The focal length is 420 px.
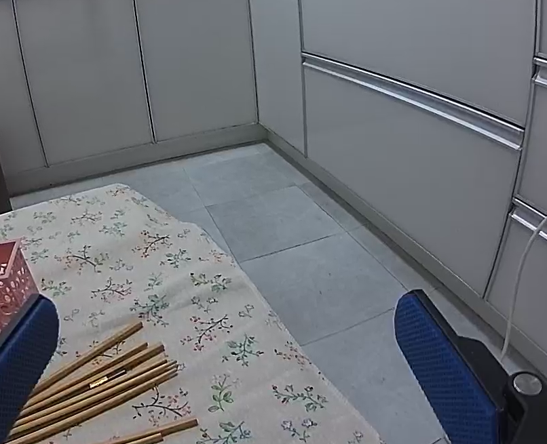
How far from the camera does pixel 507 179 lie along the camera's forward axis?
598 mm

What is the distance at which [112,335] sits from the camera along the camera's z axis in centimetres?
44.8

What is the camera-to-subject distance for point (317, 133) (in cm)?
118.5

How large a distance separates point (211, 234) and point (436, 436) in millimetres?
762

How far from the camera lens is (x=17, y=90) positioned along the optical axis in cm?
116.7

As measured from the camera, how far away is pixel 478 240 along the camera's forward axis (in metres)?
0.70

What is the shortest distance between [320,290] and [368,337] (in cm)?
16.8

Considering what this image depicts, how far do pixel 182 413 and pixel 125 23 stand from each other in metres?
1.26

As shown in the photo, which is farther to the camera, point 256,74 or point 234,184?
point 256,74

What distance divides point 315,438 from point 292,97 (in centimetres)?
110.3

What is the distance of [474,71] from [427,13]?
0.474 feet

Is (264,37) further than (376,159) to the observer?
Yes

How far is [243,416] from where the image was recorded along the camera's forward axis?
360 millimetres

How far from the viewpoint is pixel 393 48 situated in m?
0.77

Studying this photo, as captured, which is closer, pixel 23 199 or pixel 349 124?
pixel 349 124

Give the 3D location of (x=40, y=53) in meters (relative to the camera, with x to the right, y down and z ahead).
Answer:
(-0.763, -0.550, 1.140)

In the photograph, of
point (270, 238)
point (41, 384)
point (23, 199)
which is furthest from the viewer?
point (23, 199)

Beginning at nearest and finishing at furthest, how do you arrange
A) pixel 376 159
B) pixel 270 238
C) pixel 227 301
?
pixel 227 301, pixel 376 159, pixel 270 238

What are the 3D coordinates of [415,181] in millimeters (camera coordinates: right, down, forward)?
(298, -80, 839)

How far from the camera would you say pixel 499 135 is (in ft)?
1.94

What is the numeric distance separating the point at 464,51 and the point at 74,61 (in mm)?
1184

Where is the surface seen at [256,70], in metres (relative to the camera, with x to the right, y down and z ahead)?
(-0.055, -0.557, 1.473)

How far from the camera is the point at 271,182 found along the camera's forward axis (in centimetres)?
136.4
